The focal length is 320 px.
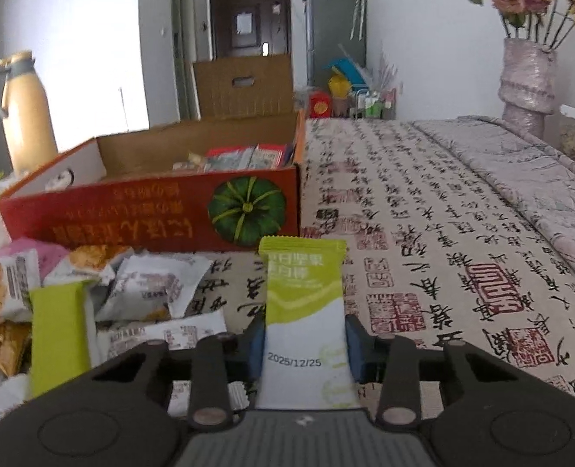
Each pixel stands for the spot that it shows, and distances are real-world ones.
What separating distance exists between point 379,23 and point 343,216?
249.7cm

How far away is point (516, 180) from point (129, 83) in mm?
2961

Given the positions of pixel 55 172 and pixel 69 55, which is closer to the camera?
pixel 55 172

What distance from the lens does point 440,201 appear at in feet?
1.05

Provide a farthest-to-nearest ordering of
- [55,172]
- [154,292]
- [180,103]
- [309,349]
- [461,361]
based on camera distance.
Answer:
[180,103]
[55,172]
[154,292]
[309,349]
[461,361]

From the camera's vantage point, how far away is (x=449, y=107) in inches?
44.39

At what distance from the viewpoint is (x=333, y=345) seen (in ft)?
0.39

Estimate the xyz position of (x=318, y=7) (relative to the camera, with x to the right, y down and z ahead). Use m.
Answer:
(0.254, -2.102, 2.444)

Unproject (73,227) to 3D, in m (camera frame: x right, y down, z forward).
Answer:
(-0.196, -0.008, 0.248)

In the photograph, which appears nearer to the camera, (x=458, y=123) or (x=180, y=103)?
(x=458, y=123)

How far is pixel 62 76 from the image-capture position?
2.29 m

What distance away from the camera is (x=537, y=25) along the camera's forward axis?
1.220 ft

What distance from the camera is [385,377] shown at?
2.72 inches

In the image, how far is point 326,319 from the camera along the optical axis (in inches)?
5.21

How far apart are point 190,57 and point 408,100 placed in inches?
120.27

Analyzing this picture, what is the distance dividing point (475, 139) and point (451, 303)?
47.4cm

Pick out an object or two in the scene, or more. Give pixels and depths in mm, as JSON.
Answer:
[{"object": "patterned tablecloth", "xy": [456, 236], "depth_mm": 260}]

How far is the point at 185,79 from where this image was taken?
136.41 inches
